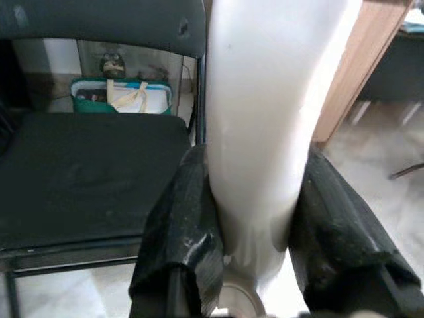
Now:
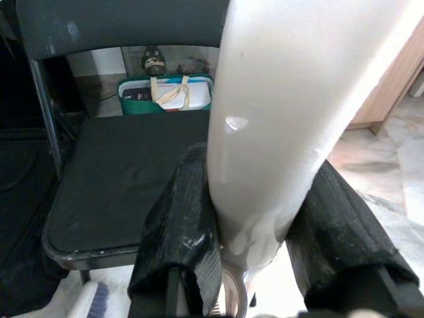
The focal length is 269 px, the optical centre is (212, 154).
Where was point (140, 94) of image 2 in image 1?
[94, 95]
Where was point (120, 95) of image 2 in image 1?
[73, 94]
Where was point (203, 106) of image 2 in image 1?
[160, 112]
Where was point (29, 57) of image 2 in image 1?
out of view
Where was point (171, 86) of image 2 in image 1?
[128, 90]
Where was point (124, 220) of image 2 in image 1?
[62, 217]
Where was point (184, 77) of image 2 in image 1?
[143, 83]
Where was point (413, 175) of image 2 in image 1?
hidden
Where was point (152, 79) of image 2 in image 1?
[108, 81]
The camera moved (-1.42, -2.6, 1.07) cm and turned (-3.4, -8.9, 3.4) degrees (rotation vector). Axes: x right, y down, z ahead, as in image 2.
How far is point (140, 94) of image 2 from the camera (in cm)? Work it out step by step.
Same point in image 1: (94, 95)
Lens distortion: small
With the camera's turn undone = (94, 95) rotated by (3.4, 8.9, -3.4) degrees = (136, 87)
Parallax in y = 87 - 94 = -7 px, too small to triangulate
Depth ≈ 101.1 cm
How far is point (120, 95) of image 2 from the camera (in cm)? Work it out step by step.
Same point in image 1: (73, 94)
Lens distortion: small
With the camera's turn undone = (73, 94) rotated by (3.4, 8.9, -3.4) degrees = (117, 88)
Parallax in y = 88 - 95 = -7 px, too small to triangulate
Depth ≈ 99.6 cm
